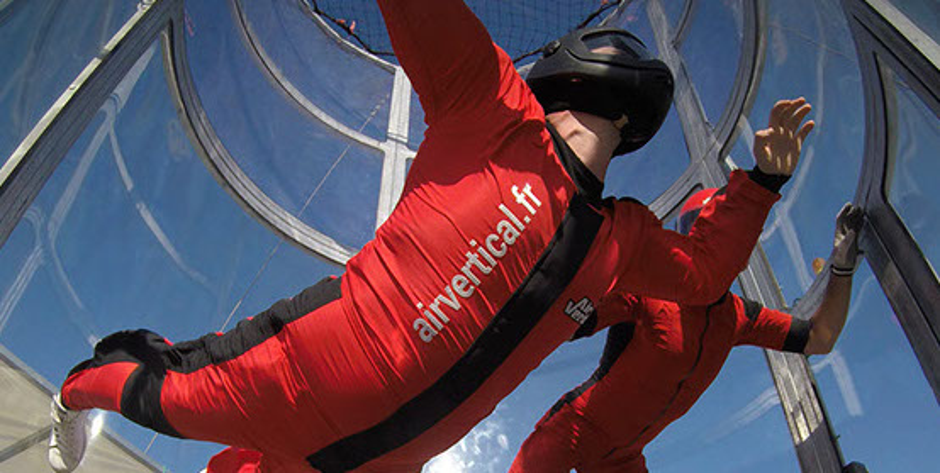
* **the white printed logo near (x=477, y=263) z distance from camera:** 1.39 meters
* **the white printed logo near (x=477, y=263) maximum length:** 0.33 meters
